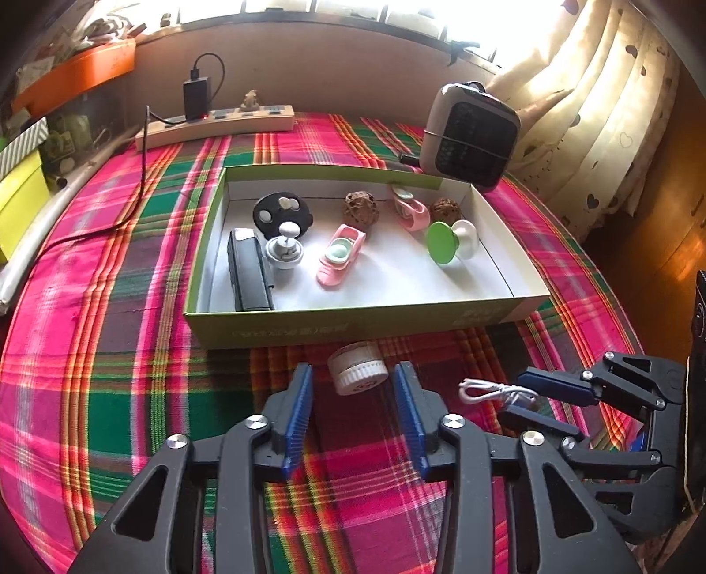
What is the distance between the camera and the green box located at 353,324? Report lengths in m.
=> 0.137
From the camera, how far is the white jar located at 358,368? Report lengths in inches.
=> 5.0
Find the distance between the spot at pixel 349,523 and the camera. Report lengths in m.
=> 0.097
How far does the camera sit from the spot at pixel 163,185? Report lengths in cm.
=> 21.8
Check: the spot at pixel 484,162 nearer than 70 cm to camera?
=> Yes.
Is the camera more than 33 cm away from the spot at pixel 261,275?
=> No.
